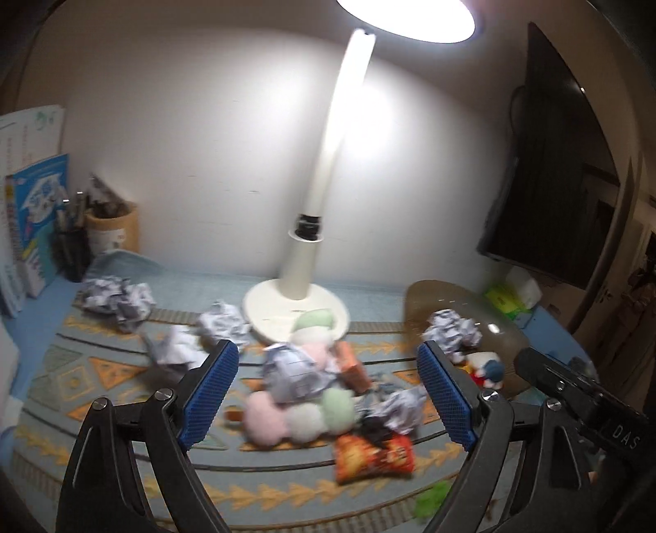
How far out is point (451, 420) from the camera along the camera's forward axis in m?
0.07

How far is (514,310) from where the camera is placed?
0.50 meters

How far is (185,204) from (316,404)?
342 millimetres

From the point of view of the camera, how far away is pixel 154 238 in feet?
1.16

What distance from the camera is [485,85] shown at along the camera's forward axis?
322 mm

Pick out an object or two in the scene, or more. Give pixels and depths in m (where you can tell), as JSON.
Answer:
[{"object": "orange snack bag", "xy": [372, 453], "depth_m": 0.189}, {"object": "white desk lamp", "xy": [298, 312]}, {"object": "pen cup", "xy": [112, 234], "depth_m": 0.260}]

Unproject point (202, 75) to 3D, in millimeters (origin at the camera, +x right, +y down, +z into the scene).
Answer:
(-180, -291, 251)

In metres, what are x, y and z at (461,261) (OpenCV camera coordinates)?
(0.324, -0.028, 0.533)

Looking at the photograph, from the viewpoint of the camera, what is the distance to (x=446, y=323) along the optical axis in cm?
37.5

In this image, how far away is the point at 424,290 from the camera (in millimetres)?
427

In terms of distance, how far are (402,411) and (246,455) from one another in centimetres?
16.0

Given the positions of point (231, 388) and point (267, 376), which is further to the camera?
point (231, 388)

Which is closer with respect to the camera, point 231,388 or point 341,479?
point 341,479

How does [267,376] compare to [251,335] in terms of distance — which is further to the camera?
[251,335]

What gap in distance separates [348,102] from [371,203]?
19.2 centimetres

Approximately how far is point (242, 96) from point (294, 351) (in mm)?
348

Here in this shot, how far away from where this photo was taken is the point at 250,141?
0.33 m

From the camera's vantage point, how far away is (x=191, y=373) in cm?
8.0
